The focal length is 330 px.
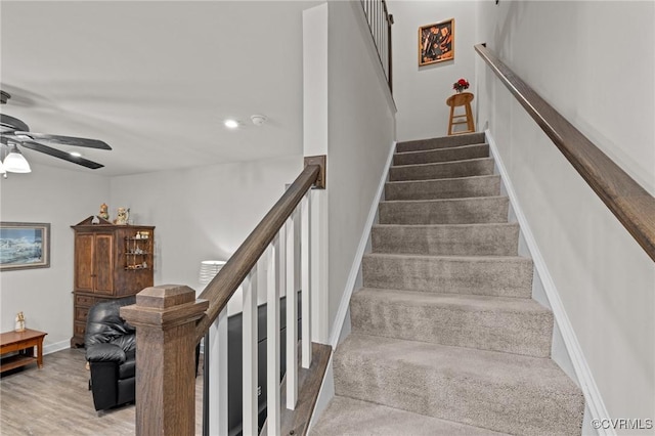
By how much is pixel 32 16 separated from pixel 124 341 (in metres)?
3.74

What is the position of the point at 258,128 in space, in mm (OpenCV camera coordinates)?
(-673, -873, 3223)

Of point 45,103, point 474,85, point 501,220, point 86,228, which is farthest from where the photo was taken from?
point 86,228

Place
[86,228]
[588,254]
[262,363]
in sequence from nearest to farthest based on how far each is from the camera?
1. [588,254]
2. [262,363]
3. [86,228]

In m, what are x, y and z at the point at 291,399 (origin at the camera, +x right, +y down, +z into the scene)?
(-0.13, 0.66, 1.21)

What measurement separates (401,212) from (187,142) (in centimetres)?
265

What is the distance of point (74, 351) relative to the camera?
5.19 m

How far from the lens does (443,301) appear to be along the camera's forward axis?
5.14 ft

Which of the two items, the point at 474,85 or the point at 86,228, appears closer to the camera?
the point at 474,85

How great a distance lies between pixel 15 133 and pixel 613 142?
3.29 metres

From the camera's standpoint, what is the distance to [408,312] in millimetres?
1571

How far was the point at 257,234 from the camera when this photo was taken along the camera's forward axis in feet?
3.27

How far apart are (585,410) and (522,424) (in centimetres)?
20

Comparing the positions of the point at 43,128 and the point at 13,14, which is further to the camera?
the point at 43,128

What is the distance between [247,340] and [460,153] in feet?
8.60

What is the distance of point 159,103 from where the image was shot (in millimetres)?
2600

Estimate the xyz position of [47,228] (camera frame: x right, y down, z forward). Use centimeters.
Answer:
(-439, 17, 518)

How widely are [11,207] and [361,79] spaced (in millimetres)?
5563

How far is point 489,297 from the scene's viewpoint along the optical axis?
5.41 ft

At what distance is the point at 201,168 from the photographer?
501 cm

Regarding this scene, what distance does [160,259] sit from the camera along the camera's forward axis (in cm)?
536

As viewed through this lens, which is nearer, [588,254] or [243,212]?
[588,254]

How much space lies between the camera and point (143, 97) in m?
2.47
